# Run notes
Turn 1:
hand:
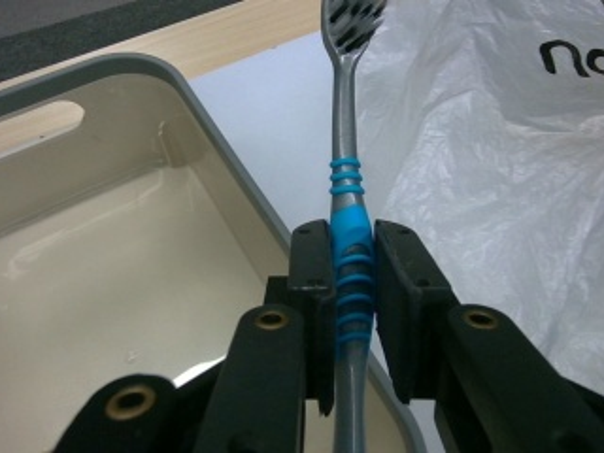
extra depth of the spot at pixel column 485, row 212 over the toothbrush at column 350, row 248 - 18.6 centimeters.
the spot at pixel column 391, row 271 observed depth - 8.7 centimeters.
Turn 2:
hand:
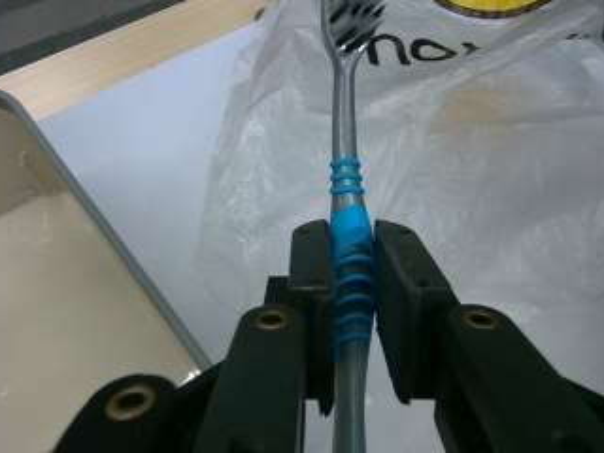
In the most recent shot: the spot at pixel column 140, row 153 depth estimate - 32.5 centimeters.
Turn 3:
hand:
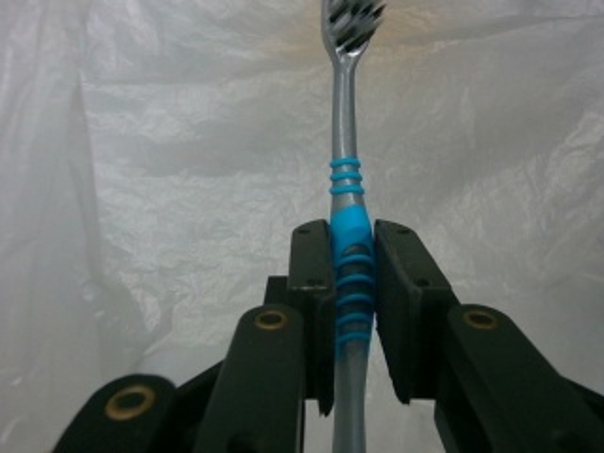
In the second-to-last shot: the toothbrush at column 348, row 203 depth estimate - 11.5 centimeters.
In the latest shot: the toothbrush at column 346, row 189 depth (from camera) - 11.7 centimeters.
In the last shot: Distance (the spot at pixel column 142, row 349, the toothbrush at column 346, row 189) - 12.2 centimeters.
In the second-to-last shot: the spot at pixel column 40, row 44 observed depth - 139.7 centimeters.
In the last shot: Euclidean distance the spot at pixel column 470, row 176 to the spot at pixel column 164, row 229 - 16.0 centimeters.
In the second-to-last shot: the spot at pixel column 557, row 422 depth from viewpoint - 4.7 centimeters.
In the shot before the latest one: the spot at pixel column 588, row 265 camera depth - 28.6 centimeters.
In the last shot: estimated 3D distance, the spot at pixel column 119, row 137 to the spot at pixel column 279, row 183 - 9.0 centimeters.
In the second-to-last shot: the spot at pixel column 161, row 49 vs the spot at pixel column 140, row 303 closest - The spot at pixel column 140, row 303.
